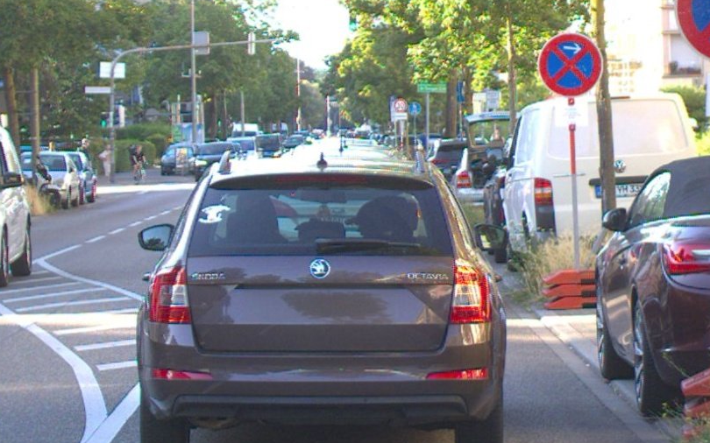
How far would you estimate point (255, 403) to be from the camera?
515 inches

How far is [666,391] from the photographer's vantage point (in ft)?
54.4

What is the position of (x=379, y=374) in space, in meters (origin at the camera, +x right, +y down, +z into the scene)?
(0.11, 0.66, 13.12)

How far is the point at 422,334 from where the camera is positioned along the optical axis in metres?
13.3

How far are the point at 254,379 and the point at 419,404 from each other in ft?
2.40

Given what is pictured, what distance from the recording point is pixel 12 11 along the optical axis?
187 ft

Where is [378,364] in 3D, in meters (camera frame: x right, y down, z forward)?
(0.10, 0.63, 13.24)

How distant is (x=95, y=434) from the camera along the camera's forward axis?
16.1 meters

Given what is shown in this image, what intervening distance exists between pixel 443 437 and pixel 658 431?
262cm

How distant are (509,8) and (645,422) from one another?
1316 inches

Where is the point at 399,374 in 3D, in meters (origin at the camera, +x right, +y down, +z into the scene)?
(0.19, 0.66, 13.10)

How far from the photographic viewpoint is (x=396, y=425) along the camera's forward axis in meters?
13.3

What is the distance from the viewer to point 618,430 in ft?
53.5

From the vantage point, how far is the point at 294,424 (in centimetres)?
1326

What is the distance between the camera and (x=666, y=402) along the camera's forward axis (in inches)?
652
